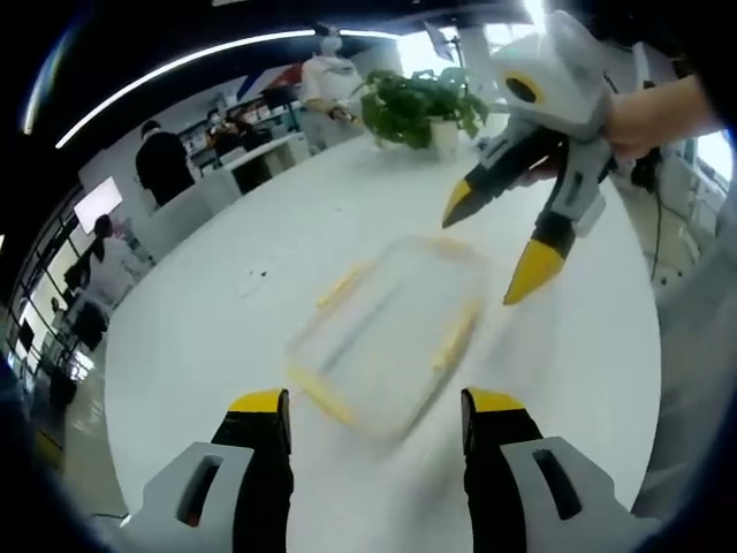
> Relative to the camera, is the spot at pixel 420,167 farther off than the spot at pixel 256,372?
yes
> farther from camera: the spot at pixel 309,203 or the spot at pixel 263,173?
It's the spot at pixel 263,173.
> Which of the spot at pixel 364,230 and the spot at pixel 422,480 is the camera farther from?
Looks like the spot at pixel 364,230.
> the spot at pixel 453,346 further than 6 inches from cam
yes
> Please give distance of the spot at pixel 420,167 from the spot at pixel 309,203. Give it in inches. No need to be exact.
roughly 12 inches
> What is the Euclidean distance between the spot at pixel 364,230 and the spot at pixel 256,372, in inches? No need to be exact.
11 inches
